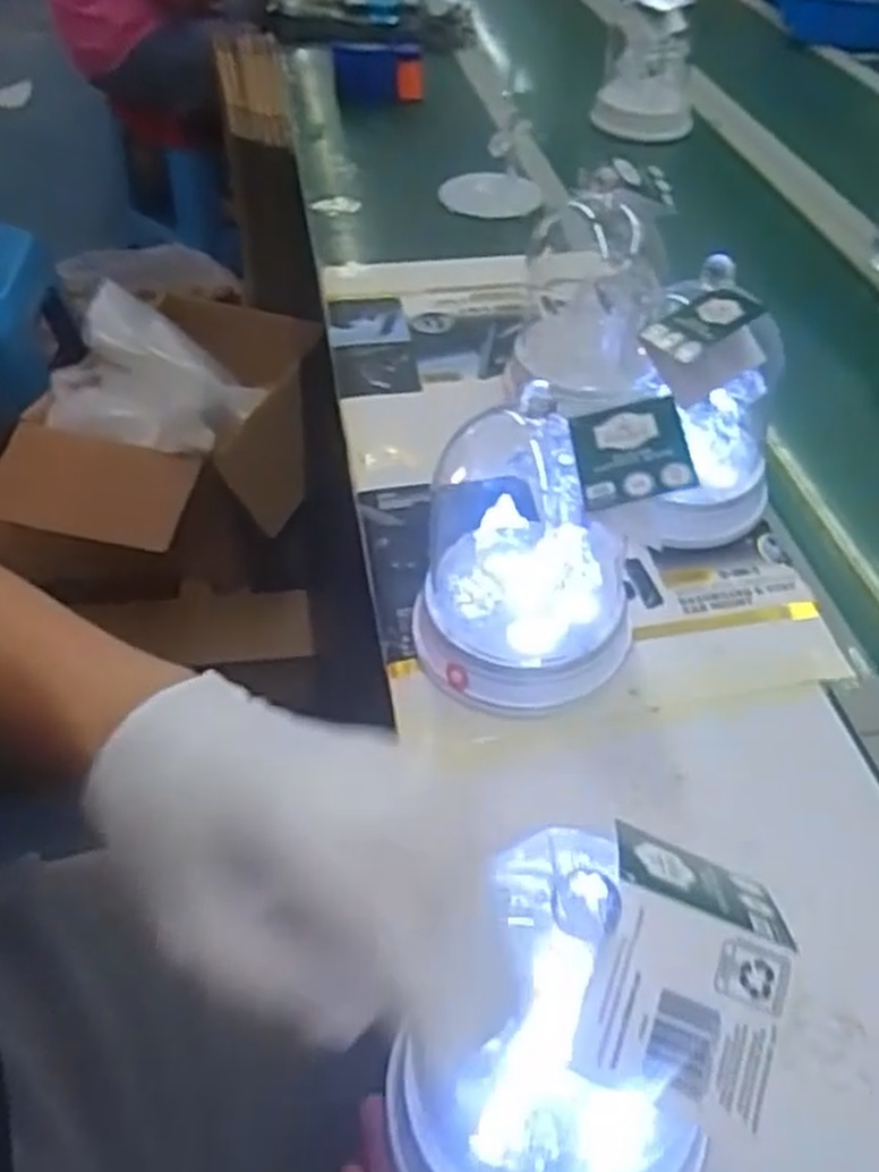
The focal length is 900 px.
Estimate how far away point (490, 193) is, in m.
1.174
